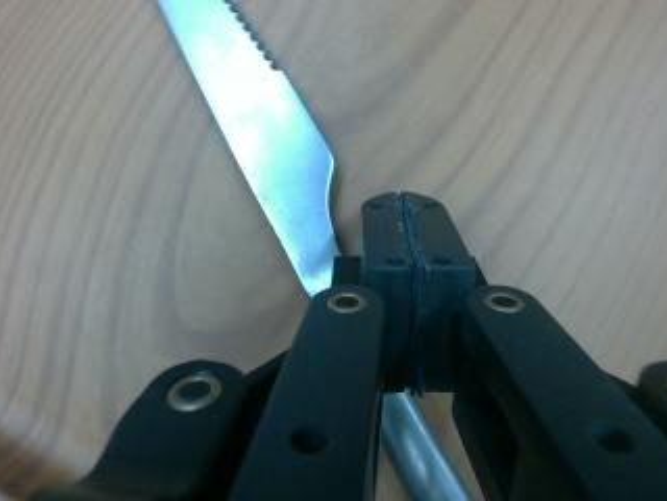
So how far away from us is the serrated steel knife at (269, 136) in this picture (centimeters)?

Looks like 11.5 centimeters.

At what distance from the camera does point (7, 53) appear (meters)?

About 0.124 meters from the camera.

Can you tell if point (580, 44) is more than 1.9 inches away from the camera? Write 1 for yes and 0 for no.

1

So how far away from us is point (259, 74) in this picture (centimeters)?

About 11.7 centimeters.

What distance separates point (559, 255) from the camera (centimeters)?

Around 10.8 centimeters.

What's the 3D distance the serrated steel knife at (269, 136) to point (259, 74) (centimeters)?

Approximately 1.7 centimeters.

